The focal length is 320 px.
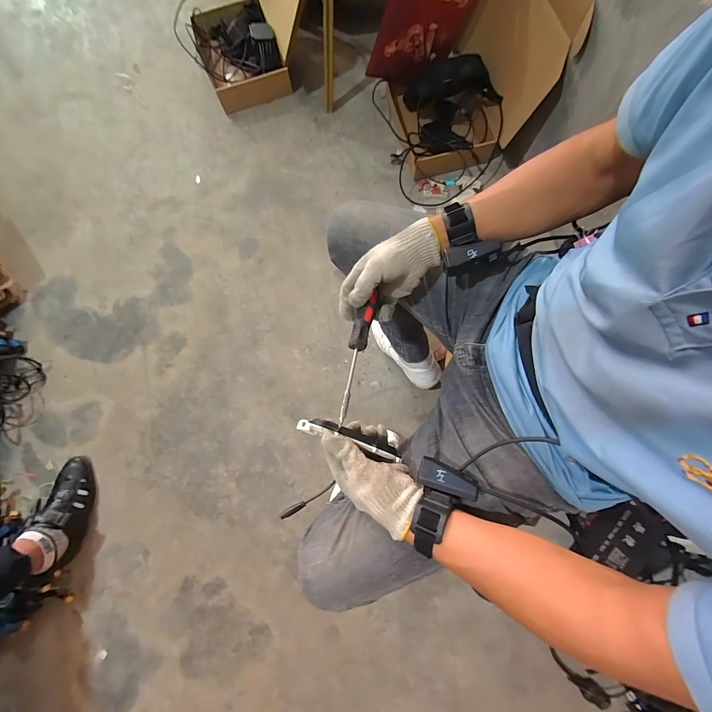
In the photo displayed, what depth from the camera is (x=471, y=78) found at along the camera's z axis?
913 millimetres

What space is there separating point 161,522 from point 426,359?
838mm

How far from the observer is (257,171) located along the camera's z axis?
1018 millimetres

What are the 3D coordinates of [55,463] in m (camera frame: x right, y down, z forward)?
(-0.827, 0.296, 0.876)

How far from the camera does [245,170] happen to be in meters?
1.010

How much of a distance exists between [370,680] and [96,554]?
0.774m

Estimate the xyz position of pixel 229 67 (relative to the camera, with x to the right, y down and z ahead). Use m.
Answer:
(-0.398, -0.905, 1.000)

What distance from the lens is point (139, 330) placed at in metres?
0.959

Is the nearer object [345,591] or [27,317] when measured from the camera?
[345,591]

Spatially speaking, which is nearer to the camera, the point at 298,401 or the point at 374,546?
the point at 374,546

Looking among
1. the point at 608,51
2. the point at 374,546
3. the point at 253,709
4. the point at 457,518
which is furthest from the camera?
the point at 253,709

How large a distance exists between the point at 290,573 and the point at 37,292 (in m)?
1.122

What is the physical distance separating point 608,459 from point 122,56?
5.231ft

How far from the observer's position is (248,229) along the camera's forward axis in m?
1.025

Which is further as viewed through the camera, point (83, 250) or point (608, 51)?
point (83, 250)

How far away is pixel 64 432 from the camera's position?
0.892 m

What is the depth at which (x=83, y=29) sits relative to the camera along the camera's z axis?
3.310 ft

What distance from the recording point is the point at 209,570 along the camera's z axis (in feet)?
2.740

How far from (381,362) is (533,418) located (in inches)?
22.96

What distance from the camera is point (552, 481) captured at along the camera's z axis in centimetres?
38.8

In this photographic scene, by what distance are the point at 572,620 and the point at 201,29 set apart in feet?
5.033

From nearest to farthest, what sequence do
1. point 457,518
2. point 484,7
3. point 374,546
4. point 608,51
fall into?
point 457,518
point 374,546
point 608,51
point 484,7

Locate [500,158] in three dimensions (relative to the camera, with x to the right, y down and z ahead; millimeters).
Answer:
(478, -654, 1055)
